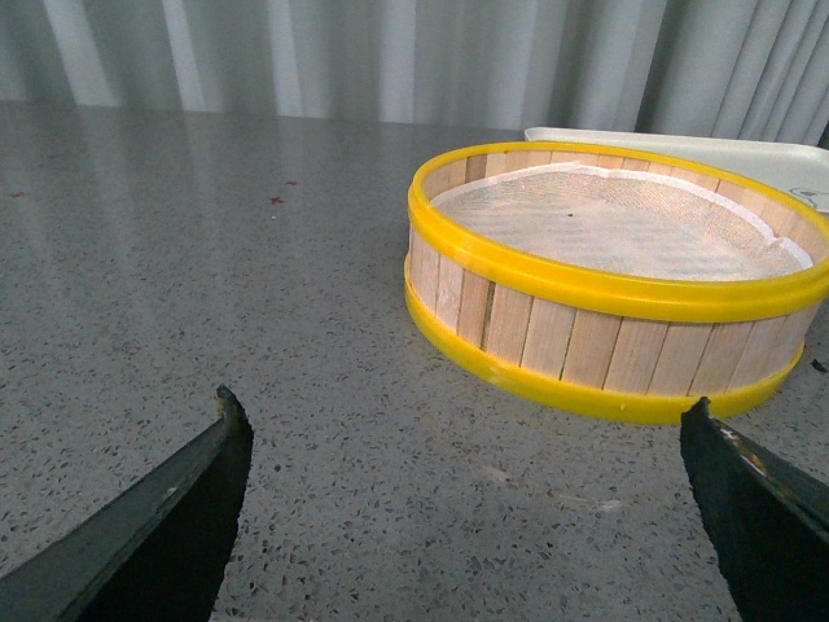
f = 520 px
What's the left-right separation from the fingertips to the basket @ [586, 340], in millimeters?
Looks like 60mm right.

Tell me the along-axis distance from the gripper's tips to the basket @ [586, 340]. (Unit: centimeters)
Around 9.7cm forward.

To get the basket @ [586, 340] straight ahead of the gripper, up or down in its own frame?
Move the gripper down.

